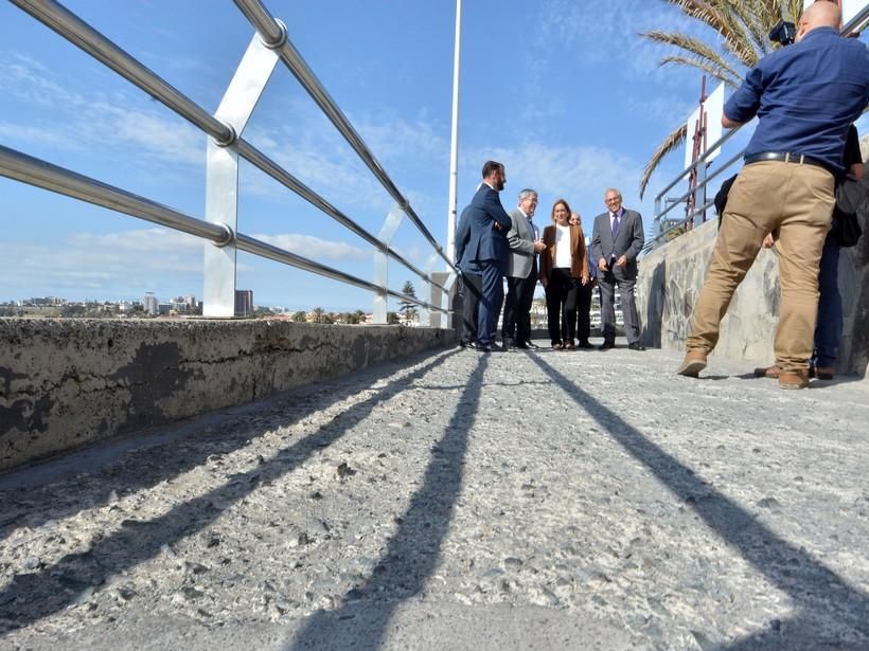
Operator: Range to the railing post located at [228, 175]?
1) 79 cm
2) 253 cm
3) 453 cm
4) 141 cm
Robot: 2
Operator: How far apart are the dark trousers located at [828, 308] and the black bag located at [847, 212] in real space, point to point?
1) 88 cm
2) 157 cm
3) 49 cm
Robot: 3
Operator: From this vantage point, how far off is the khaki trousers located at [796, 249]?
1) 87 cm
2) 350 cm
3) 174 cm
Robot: 2
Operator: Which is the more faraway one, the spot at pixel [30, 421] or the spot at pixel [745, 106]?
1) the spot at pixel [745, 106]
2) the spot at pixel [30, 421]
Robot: 1
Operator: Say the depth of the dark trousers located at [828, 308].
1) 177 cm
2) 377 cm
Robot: 2
